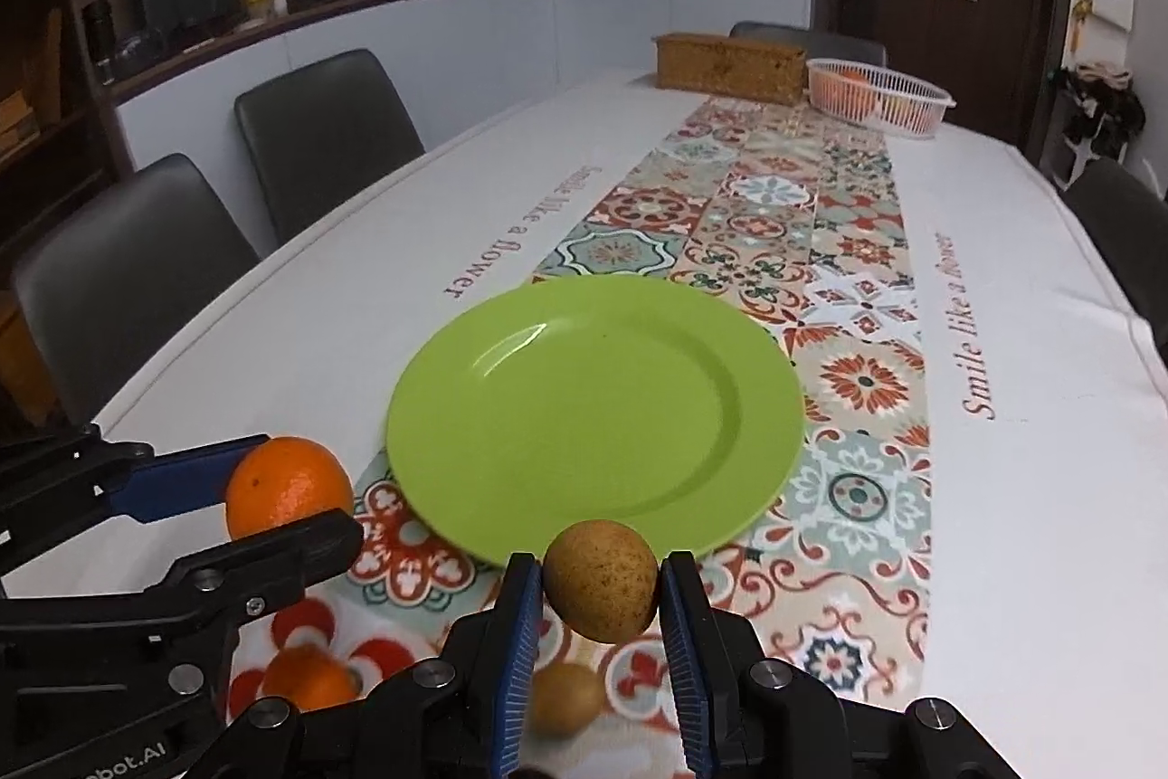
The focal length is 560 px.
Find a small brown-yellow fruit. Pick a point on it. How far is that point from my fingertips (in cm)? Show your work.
Where the fingertips would meet: at (605, 572), depth: about 12.9 cm
Small brown-yellow fruit: at (600, 569), depth: about 11.3 cm
Ahead = object depth - fingertip depth = 11.3 - 12.9 = -1.6 cm
Right of the fingertips: about -0.1 cm
Down from the fingertips: about -0.5 cm
Straight-line distance = sqrt(ahead^2 + right^2 + down^2) = sqrt((-1.6)^2 + (-0.1)^2 + (-0.5)^2) = 1.7 cm
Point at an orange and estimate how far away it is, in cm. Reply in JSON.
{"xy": [288, 479], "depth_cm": 13.1}
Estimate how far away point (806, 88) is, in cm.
80.7
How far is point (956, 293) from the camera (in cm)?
38.9
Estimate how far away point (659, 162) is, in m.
0.580
